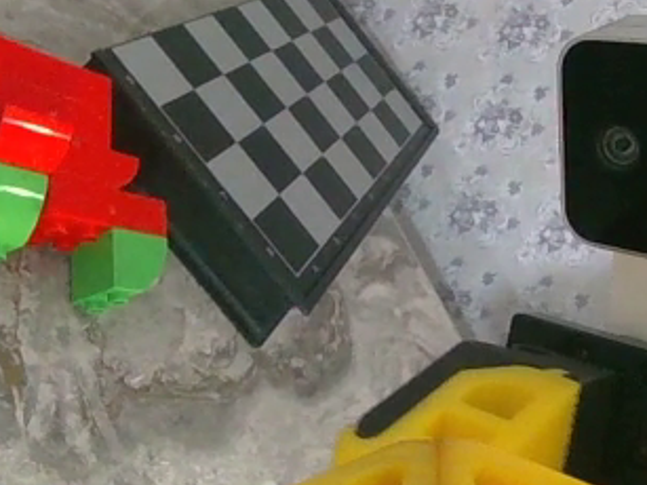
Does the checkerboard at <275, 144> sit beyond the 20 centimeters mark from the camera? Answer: yep
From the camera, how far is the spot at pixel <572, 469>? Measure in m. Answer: 0.144 meters
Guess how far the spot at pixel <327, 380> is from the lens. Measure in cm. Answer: 51.9 centimeters
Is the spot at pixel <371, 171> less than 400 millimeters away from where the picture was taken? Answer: nope
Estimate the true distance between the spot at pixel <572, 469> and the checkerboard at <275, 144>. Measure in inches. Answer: 15.9 inches
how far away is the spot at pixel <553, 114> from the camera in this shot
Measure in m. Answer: 0.708 meters
